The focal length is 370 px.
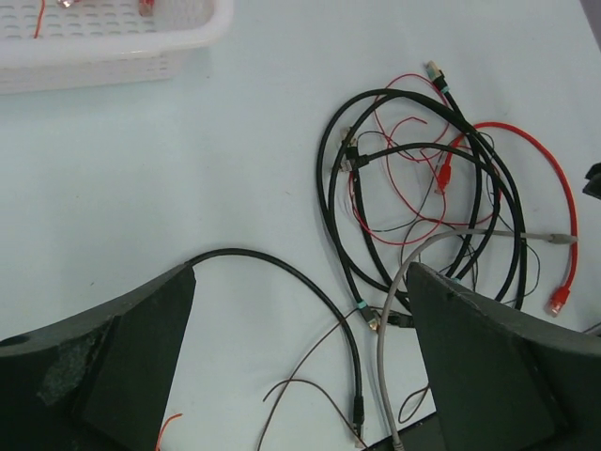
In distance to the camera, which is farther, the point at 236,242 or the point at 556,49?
the point at 556,49

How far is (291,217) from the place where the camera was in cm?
36.0

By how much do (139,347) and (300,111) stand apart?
12.90 inches

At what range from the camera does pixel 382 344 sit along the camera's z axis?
0.349m

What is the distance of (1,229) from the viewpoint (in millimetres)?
282

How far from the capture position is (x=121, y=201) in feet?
1.029

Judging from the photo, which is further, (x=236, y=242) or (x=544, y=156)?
(x=544, y=156)

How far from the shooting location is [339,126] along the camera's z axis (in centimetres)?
39.7

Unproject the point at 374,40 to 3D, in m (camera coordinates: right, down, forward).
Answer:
(0.084, -0.223, 0.434)

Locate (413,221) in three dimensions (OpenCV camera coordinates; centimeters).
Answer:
(12.1, -0.8, 40.4)

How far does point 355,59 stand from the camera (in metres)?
0.420

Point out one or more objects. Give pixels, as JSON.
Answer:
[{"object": "separate black cable", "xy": [283, 265]}]

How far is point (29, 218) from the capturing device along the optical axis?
29.0cm

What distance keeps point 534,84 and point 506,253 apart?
0.847 feet

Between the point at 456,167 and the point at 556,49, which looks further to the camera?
the point at 556,49

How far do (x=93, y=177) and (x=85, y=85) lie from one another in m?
0.081

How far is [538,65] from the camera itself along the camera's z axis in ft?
1.714

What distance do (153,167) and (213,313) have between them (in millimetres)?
140
